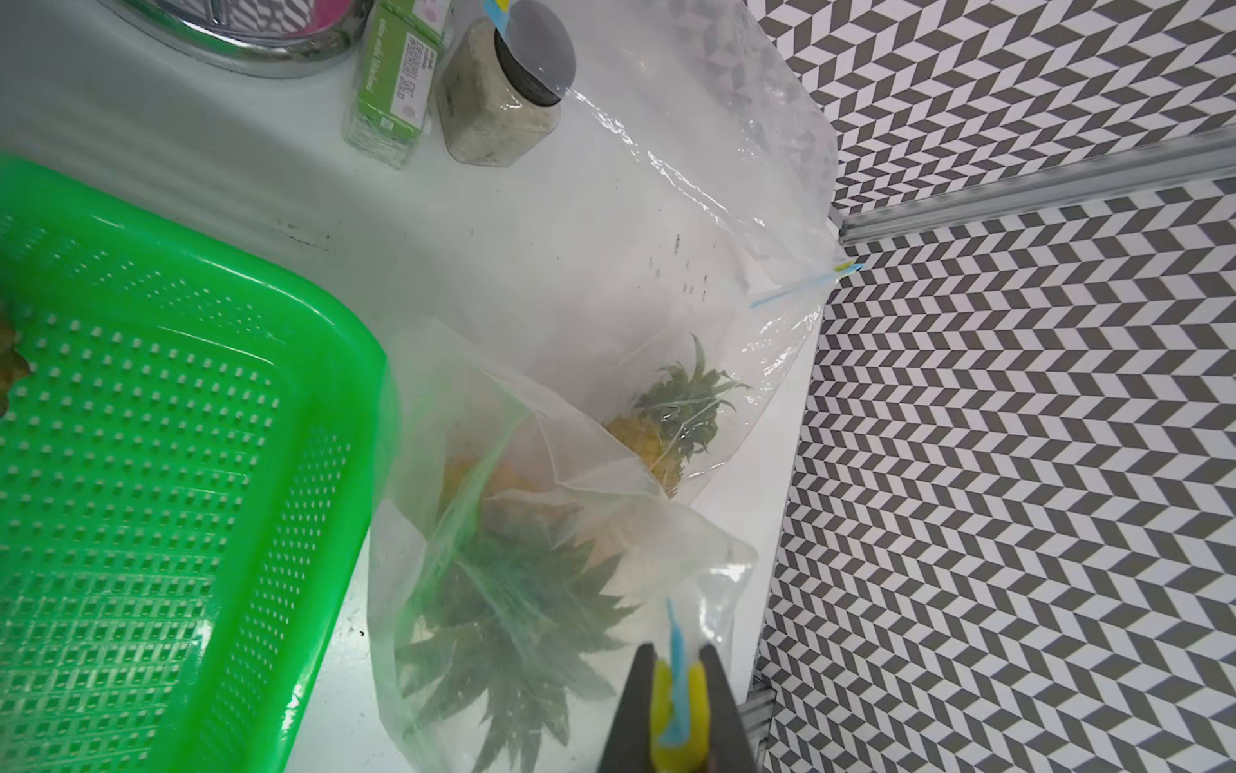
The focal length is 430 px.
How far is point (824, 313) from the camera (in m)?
0.743
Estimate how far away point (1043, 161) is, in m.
0.498
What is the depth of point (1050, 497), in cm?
49.8
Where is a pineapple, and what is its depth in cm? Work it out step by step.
Position in the image: (667, 428)
Edges: (652, 386), (709, 442)
Apparent span = √((709 - 652)² + (442 - 386)²) = 80 px
True span ≈ 7.4 cm
Distance from the camera = focal length · true span / apparent span = 430 · 7.4 / 80 = 39.8 cm
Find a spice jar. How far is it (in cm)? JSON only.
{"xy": [508, 76], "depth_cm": 24.4}
